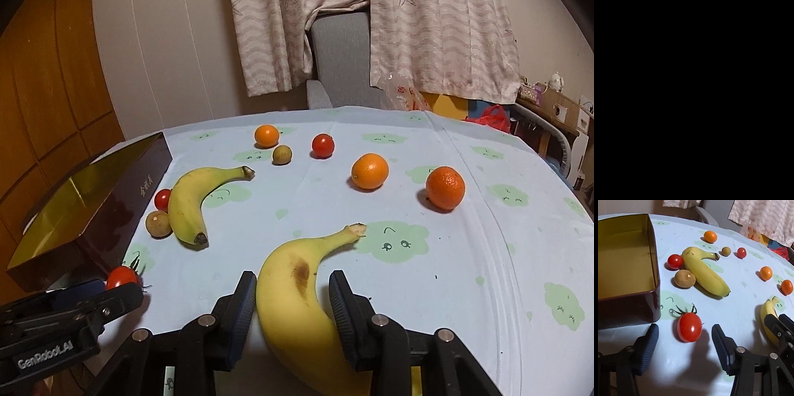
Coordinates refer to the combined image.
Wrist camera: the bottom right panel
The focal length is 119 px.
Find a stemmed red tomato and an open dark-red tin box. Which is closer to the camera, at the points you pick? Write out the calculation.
Stemmed red tomato: at (689, 327), depth ~ 11.3 cm
Open dark-red tin box: at (608, 315), depth ~ 9.2 cm
Depths: 9.2 < 11.3
Answer: open dark-red tin box
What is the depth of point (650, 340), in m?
0.090
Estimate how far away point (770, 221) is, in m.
0.733
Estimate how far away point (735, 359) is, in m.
0.069
